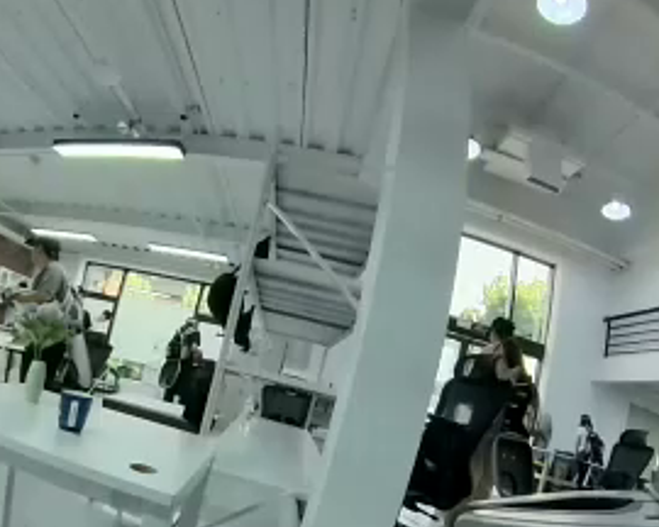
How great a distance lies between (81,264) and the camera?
522.6 centimetres

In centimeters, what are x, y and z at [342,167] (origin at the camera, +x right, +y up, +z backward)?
(13.8, 90.0, -366.8)

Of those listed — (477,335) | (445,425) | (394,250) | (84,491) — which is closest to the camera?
(84,491)

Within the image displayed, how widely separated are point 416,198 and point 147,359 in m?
4.883

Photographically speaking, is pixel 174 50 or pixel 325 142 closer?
pixel 174 50

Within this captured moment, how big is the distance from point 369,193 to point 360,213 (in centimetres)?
23.3

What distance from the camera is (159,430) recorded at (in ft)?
3.421

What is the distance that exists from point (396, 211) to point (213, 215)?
451.2cm

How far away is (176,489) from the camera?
1.865ft

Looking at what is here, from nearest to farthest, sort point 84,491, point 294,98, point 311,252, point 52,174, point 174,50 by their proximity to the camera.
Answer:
point 84,491 < point 311,252 < point 174,50 < point 294,98 < point 52,174

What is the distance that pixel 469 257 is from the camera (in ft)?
26.274

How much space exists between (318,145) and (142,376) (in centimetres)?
402.7

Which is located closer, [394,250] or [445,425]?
[394,250]

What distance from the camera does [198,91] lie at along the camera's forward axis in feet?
9.985

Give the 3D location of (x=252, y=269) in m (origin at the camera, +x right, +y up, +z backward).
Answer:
(-0.349, -0.020, -1.722)

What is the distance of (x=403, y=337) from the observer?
1290 millimetres

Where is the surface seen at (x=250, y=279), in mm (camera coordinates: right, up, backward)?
(-388, -70, -1847)

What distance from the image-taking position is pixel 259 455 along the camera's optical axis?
5.956ft

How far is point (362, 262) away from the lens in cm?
283.5

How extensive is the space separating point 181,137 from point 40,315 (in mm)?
3018

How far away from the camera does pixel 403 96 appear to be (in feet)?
5.377

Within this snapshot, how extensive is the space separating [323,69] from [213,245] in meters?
3.403
